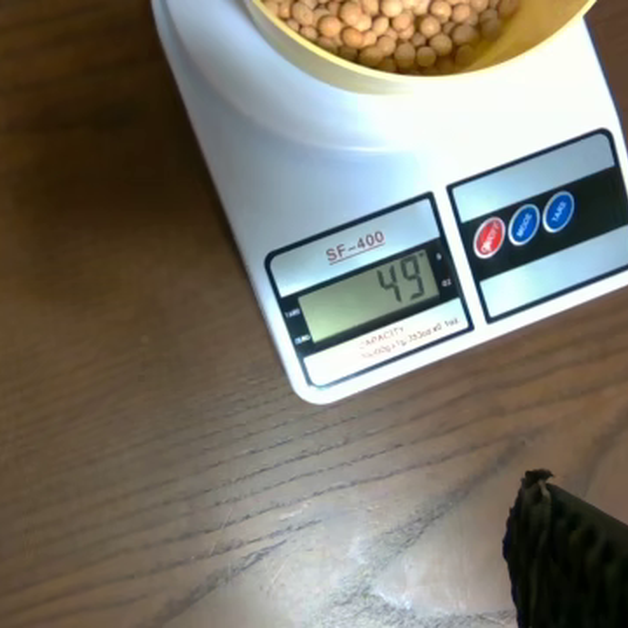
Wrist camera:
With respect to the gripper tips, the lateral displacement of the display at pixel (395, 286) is 2.2 inches right.
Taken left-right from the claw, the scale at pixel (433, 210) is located 2.7 inches right.
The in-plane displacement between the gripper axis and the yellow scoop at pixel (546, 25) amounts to 3.2 inches right and 3.0 inches up.
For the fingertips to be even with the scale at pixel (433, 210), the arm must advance 5.3 inches.
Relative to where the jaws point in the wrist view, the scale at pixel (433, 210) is 0.6 inches up.
